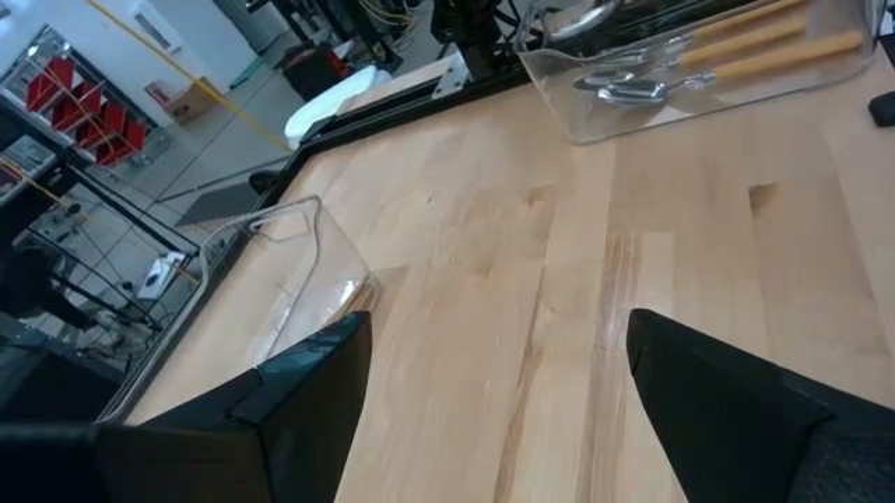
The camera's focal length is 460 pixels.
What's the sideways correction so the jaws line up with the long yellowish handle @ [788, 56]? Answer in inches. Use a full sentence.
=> Centering the tool tip on the long yellowish handle @ [788, 56] calls for a sideways translation of 10.2 in to the right.
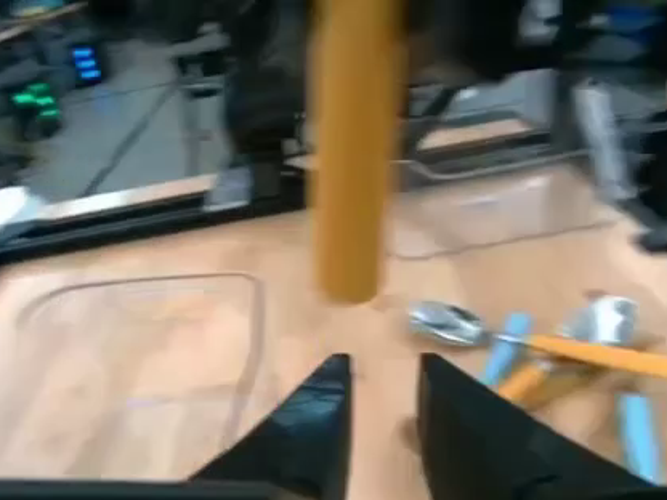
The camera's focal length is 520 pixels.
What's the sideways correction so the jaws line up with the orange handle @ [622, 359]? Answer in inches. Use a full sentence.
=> Centering the tool tip on the orange handle @ [622, 359] calls for a sideways translation of 7.2 in to the right.
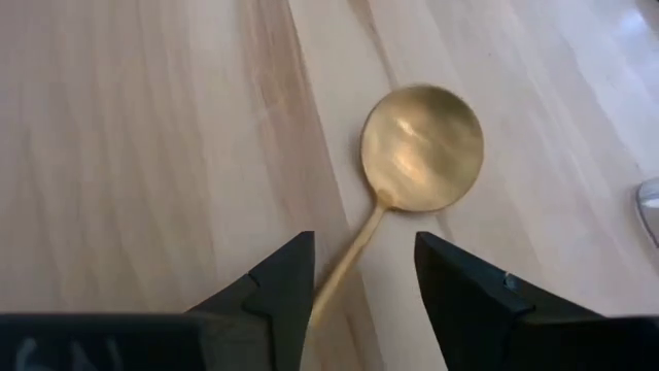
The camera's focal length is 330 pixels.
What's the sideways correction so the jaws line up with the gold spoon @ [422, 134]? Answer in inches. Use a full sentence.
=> Centering the tool tip on the gold spoon @ [422, 134] calls for a sideways translation of 1.1 in to the right.
